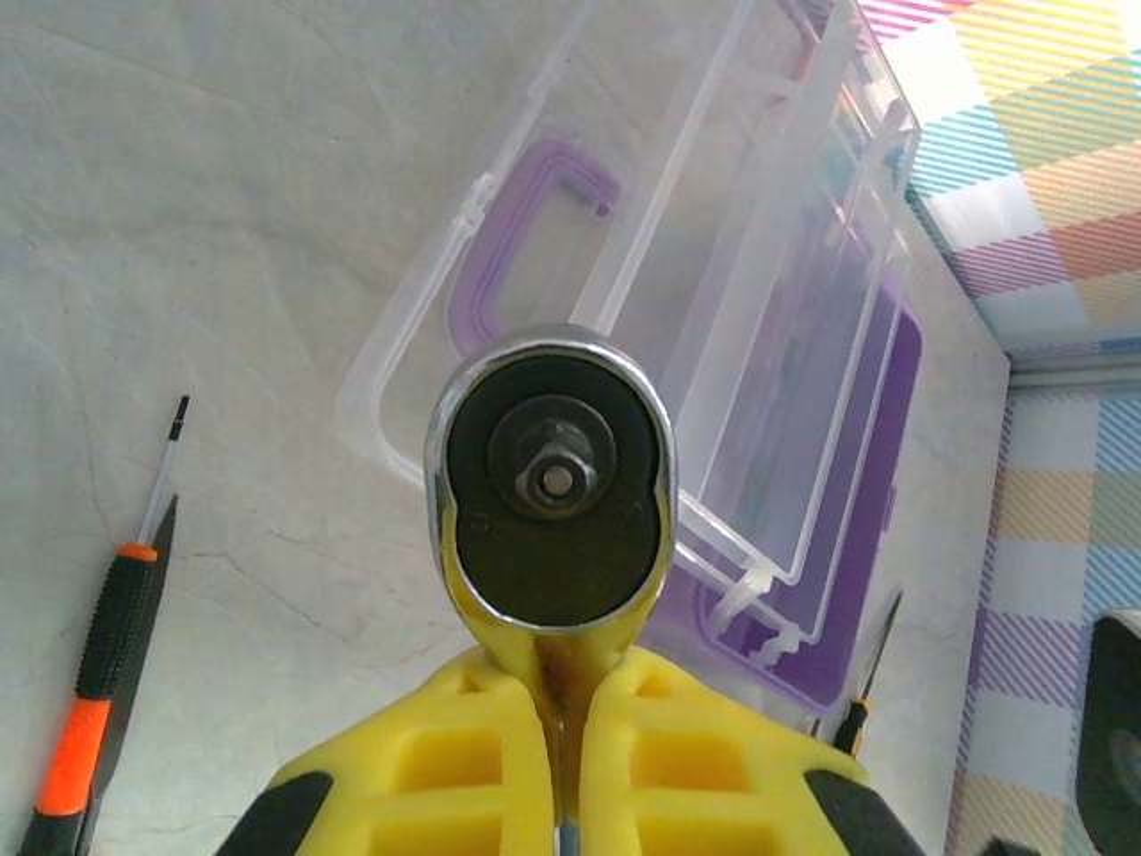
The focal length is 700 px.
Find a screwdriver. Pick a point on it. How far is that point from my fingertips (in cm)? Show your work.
Where the fingertips would meet: at (566, 695), depth ≈ 9.3 cm
Screwdriver: at (61, 828), depth ≈ 20.3 cm
Forward = object depth - fingertip depth = 20.3 - 9.3 = 11.0 cm
Right of the fingertips ≈ -14.7 cm
Down from the fingertips ≈ 8.1 cm
Straight-line distance = √(forward² + right² + down²) = √(11.0² + (-14.7)² + 8.1²) = 20.1 cm
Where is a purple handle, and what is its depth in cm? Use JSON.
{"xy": [548, 164], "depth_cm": 34.3}
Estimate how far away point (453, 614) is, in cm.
30.7
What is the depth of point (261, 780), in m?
0.25
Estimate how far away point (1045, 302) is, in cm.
74.3
